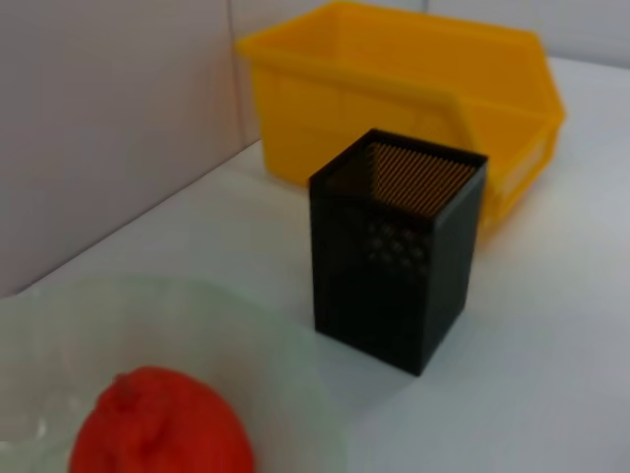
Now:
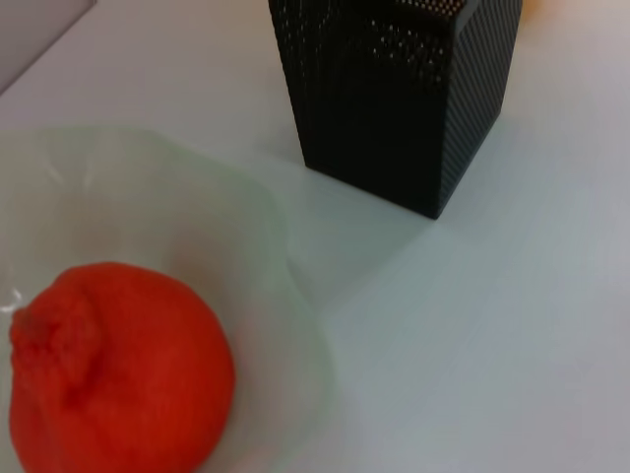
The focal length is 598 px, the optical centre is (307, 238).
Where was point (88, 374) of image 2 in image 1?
[156, 436]
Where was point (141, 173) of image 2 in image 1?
[199, 311]
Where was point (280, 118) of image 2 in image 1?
[297, 295]
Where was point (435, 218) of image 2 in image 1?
[418, 375]
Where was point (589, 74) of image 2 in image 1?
[530, 290]
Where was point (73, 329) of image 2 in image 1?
[152, 399]
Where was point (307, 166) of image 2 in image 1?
[317, 329]
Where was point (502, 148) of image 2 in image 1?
[467, 332]
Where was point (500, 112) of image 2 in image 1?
[465, 306]
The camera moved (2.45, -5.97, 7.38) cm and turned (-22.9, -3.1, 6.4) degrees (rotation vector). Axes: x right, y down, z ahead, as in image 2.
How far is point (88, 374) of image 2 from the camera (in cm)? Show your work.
Same point in image 1: (156, 436)
Lens distortion: small
Without the rotation = (156, 436) rotated by (22.9, 3.1, -6.4) degrees = (206, 202)
Shift in y = 202 - 374 = -172 px
Pixels from centre = 202 - 238 = -36 px
Depth = (focal length × move down - pixels from centre × move ahead) / shift = (598 × (-5.97) - (-36) × 7.38) / (-172) = (-3570.06 - (-265.68)) / (-172) = -3304.38 / (-172) = 19.2 cm
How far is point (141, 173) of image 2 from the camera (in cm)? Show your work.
Same point in image 1: (199, 311)
Lens distortion: small
Without the rotation = (199, 311) rotated by (22.9, 3.1, -6.4) degrees = (225, 78)
Shift in y = 78 - 173 = -95 px
Pixels from centre = 78 - 238 = -160 px
Depth = (focal length × move down - pixels from centre × move ahead) / shift = (598 × (-5.97) - (-160) × 7.38) / (-95) = (-3570.06 - (-1180.8)) / (-95) = -2389.26 / (-95) = 25.2 cm
